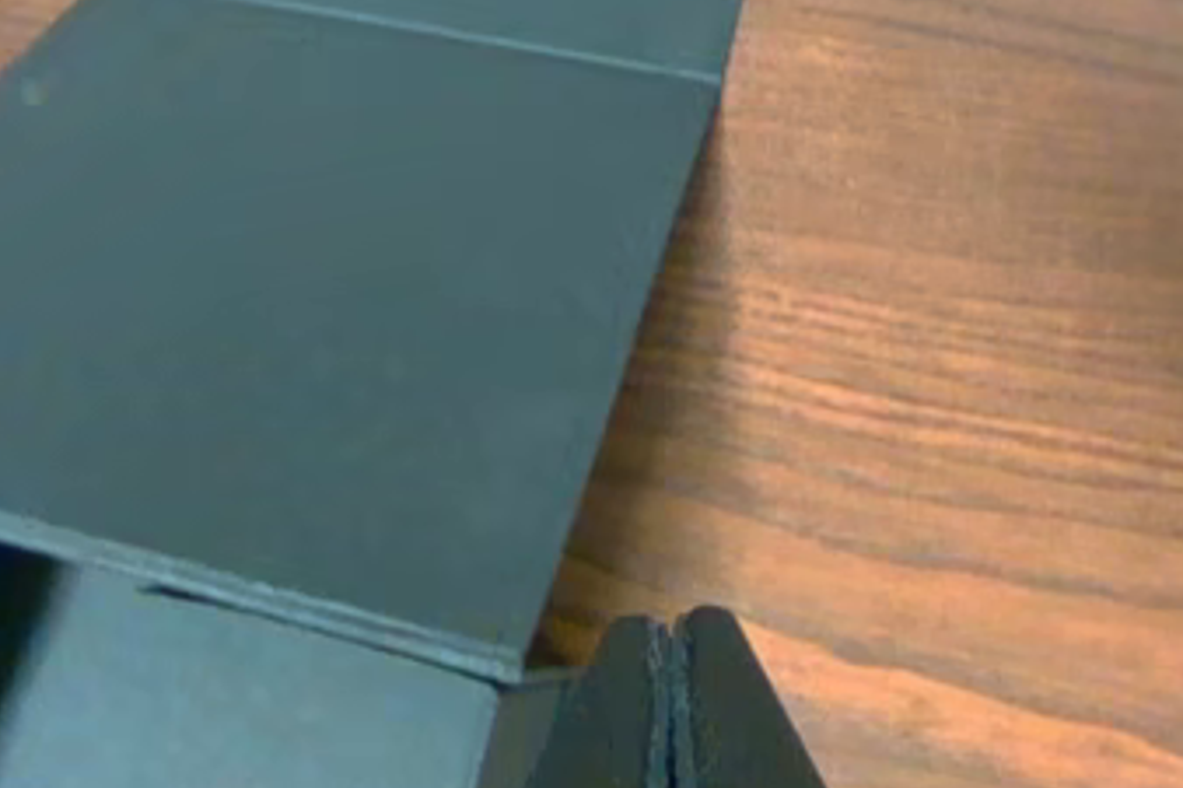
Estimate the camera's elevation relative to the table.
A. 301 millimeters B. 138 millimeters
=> A
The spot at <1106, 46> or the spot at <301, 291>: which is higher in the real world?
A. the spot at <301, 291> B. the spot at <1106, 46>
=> A
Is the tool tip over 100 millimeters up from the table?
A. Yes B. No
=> A
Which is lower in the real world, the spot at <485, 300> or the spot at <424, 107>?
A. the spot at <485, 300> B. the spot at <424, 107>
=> B
